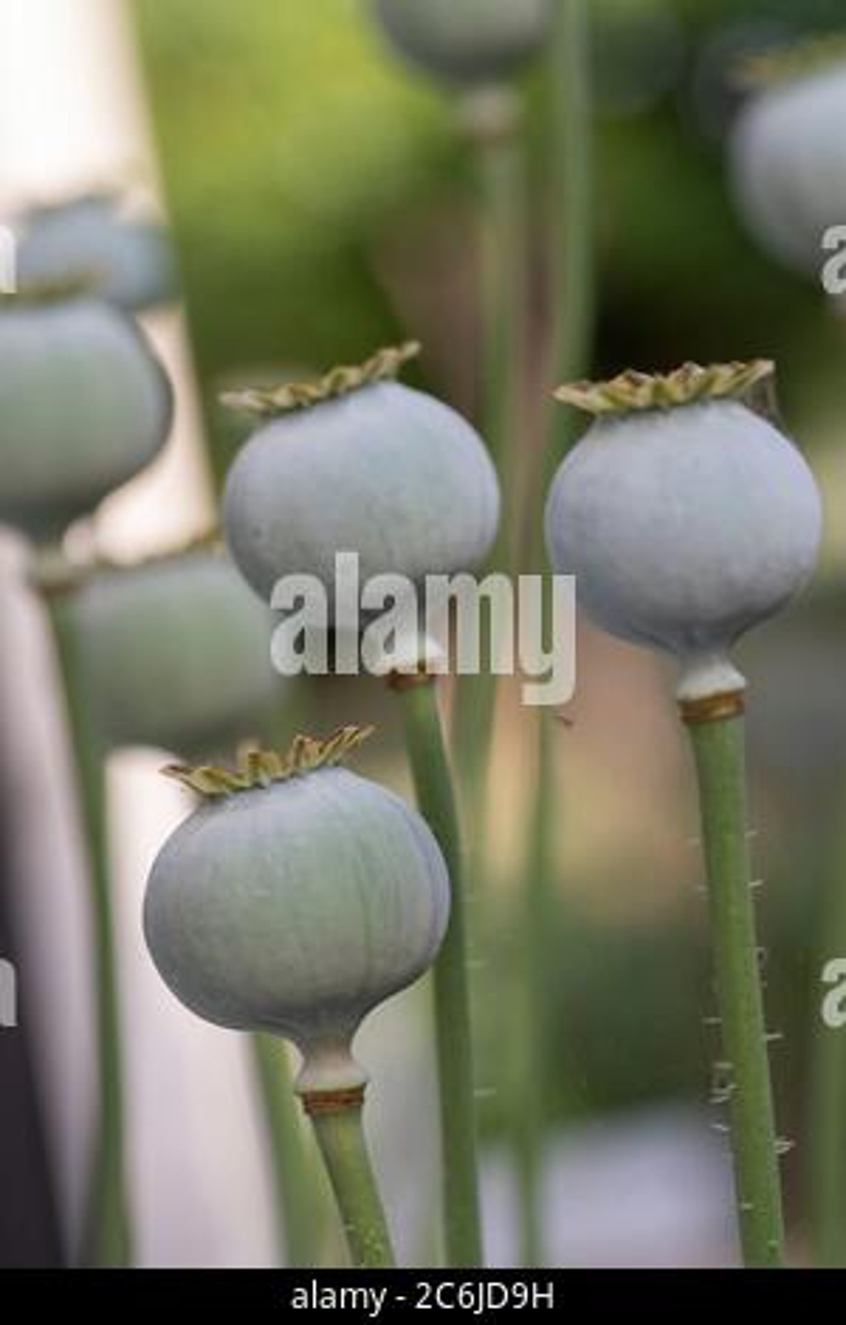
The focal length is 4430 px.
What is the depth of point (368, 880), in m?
0.632
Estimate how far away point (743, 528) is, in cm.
64.0
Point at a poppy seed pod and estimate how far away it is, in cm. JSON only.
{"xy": [297, 903], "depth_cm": 63.0}
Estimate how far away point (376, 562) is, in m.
0.669
